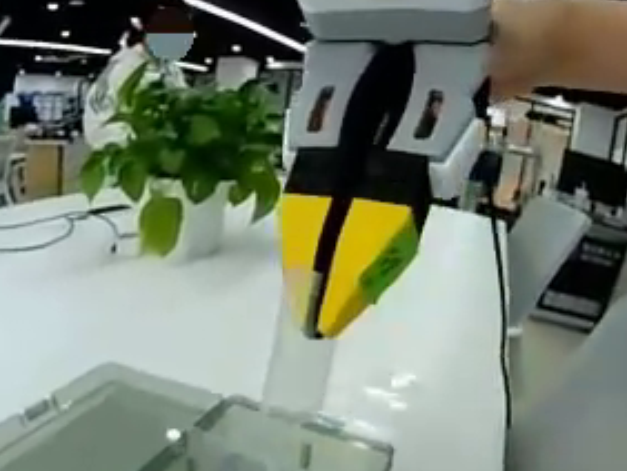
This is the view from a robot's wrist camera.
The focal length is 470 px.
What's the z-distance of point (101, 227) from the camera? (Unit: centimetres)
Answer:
Around 88 cm.
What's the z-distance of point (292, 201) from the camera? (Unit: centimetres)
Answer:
Around 17 cm.
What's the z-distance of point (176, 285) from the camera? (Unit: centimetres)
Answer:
Around 61 cm.
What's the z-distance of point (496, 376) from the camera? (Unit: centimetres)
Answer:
Around 46 cm.
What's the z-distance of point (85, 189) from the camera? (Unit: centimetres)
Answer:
Around 63 cm.
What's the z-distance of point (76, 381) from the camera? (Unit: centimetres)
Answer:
Around 30 cm.
